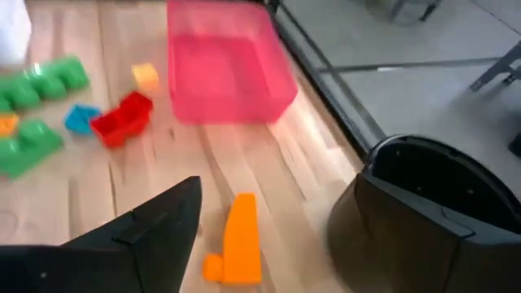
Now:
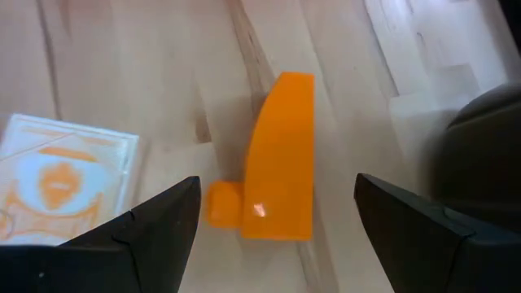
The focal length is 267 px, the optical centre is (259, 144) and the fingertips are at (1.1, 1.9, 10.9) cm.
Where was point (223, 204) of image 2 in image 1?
[212, 267]
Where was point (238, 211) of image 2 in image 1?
[221, 269]
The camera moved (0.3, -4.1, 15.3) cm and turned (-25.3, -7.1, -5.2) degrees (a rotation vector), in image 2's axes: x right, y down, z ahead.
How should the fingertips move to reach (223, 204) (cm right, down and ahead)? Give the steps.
Match in image 1: (212, 267)
Lens distortion: small
Corrected for the turn = (212, 267) rotated by (25.3, 7.1, 5.2) degrees = (244, 138)
Shift in y = 138 − 204 = -66 px
Pixels from centre = 138 − 144 = -6 px
Depth = (focal length × move down − pixels from centre × move ahead) ÷ shift = (267 × (-4.1) − (-6) × 15.3) ÷ (-66) = (-1094.7 − (-91.8)) ÷ (-66) = -1002.9 ÷ (-66) = 15.2 cm
Right of the camera = (x − centre x) × depth ÷ focal length = (223 − 259) × 15.2 ÷ 267 = -2.0 cm
Down from the camera = (y − centre y) × depth ÷ focal length = (204 − 144) × 15.2 ÷ 267 = 3.4 cm
From the fingertips = (right, down, depth) − fingertips = (-2.0, 3.4, 15.2) − (1.1, 1.9, 10.9) = (-3.1, 1.5, 4.3) cm
Between the fingers? no
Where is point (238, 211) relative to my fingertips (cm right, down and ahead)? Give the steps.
Match in image 1: (221, 269)
Lens distortion: small
Corrected for the turn = (221, 269) rotated by (25.3, 7.1, 5.2) degrees = (252, 140)
Shift in y = 140 − 211 = -71 px
Pixels from centre = 140 − 144 = -4 px
Depth = (focal length × move down − pixels from centre × move ahead) ÷ shift = (267 × (-4.1) − (-4) × 15.3) ÷ (-71) = (-1094.7 − (-61.2)) ÷ (-71) = -1033.5 ÷ (-71) = 14.6 cm
Right of the camera = (x − centre x) × depth ÷ focal length = (238 − 259) × 14.6 ÷ 267 = -1.1 cm
Down from the camera = (y − centre y) × depth ÷ focal length = (211 − 144) × 14.6 ÷ 267 = 3.7 cm
From the fingertips = (right, down, depth) − fingertips = (-1.1, 3.7, 14.6) − (1.1, 1.9, 10.9) = (-2.2, 1.8, 3.7) cm
Between the fingers? no
